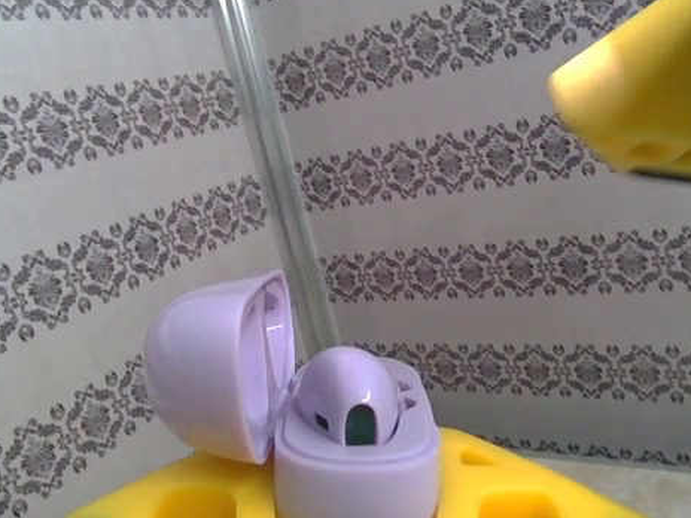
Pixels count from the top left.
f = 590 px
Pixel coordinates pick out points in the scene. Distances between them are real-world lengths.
straight-line distance point [594, 508] to point [572, 325]: 64.6 centimetres
point [690, 158] distance from lens: 14.9 centimetres
point [487, 381] depth (from camera): 74.8 centimetres
depth reading for point [626, 219]: 59.8 centimetres
point [311, 289] vs point [594, 508] closest: Point [594, 508]
larger camera distance point [572, 325] or point [72, 392]: Point [572, 325]
